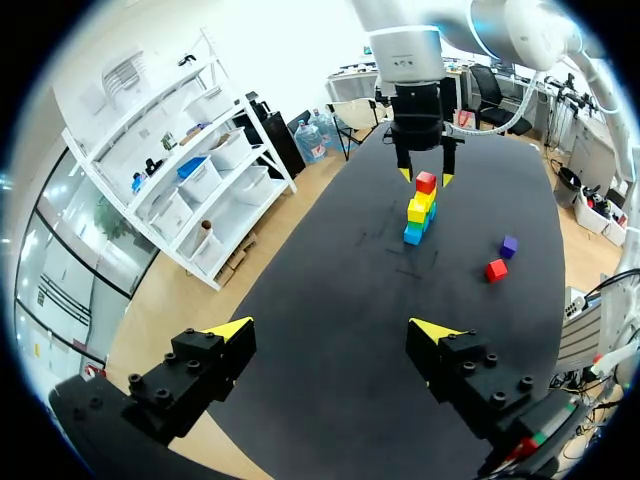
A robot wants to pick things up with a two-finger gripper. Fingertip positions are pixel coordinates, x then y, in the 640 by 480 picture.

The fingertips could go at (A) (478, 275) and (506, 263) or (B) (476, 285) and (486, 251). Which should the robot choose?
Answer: A

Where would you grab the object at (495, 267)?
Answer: [[491, 293], [497, 256]]

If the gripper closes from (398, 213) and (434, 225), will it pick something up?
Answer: Yes

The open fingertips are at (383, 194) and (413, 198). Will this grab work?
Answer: No

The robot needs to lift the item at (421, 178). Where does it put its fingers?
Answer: [[409, 192], [439, 196]]

